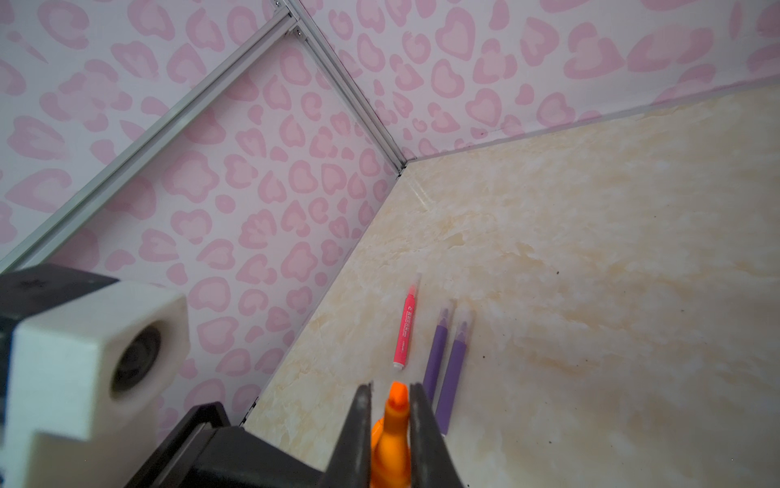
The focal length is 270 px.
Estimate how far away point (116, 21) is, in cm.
43.4
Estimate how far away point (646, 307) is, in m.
0.249
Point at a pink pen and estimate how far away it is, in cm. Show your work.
Pixel: (407, 317)
Edges: (398, 370), (414, 279)
Size in pixels = √((414 - 398)² + (370 - 279)²) = 92 px
Actual size ≈ 13.6 cm
Distance = focal length · actual size / size in pixels = 270 · 13.6 / 92 = 39.9 cm
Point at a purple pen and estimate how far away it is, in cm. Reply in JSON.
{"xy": [440, 336], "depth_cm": 34.9}
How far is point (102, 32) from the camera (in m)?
0.427
